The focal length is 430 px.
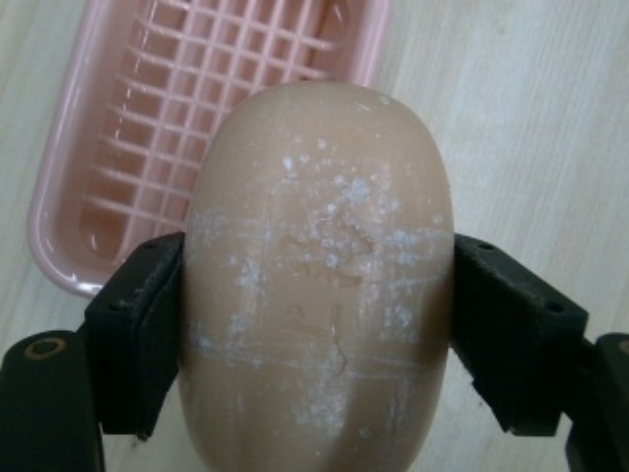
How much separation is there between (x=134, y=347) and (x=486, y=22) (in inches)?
6.36

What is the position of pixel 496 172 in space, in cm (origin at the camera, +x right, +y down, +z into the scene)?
(6.5, -2.3, 16.1)

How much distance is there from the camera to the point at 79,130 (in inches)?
4.71

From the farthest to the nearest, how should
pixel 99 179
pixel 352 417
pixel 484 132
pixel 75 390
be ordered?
1. pixel 484 132
2. pixel 99 179
3. pixel 352 417
4. pixel 75 390

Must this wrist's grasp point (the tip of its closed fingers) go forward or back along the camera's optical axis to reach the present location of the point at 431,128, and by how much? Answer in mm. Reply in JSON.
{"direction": "forward", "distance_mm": 44}

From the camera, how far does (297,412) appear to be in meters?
0.072

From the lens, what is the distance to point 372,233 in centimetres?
7.5

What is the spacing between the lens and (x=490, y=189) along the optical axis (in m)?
0.161

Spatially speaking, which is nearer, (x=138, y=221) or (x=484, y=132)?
(x=138, y=221)

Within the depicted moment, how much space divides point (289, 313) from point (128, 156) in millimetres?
96

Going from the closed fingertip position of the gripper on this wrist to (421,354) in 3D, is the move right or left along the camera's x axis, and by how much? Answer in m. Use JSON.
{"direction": "right", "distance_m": 0.020}

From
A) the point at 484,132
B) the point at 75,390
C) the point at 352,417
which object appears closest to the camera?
the point at 75,390

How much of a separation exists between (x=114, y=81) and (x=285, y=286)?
0.102 meters

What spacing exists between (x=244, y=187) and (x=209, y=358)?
0.102 feet

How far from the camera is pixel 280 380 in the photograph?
0.072 meters

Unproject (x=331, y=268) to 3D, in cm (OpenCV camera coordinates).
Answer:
(0.3, 0.6, 7.4)

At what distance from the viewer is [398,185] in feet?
0.252

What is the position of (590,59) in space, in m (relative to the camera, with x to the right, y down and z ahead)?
(0.100, -0.064, 0.164)

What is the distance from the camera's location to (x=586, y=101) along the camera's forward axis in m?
0.164

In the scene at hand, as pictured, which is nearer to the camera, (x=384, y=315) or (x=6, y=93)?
(x=384, y=315)

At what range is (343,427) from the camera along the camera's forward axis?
0.242ft

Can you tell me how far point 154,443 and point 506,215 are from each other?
15.2 centimetres

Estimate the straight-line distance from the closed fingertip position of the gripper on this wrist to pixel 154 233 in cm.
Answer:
6.0

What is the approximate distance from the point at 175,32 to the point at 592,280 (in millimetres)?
173

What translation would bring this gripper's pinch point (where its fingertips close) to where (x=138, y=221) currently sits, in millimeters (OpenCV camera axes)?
(-59, -13, 25)

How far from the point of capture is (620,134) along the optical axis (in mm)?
165
